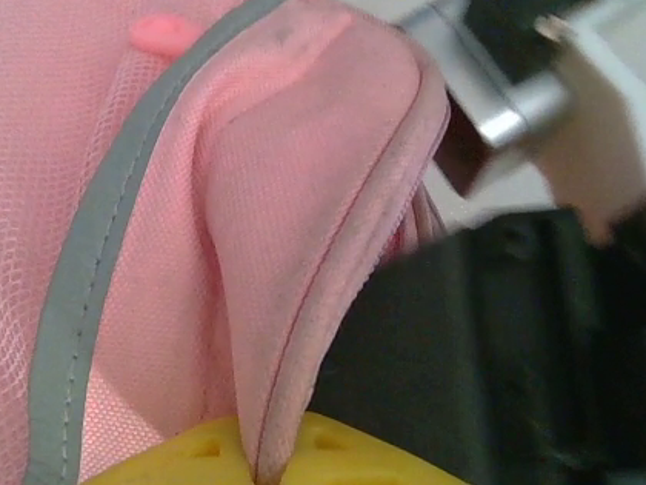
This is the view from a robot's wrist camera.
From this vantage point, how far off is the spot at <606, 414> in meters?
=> About 0.097 m
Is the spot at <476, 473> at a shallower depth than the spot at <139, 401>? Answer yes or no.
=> Yes
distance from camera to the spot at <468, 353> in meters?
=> About 0.099 m
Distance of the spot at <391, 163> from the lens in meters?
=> About 0.098 m
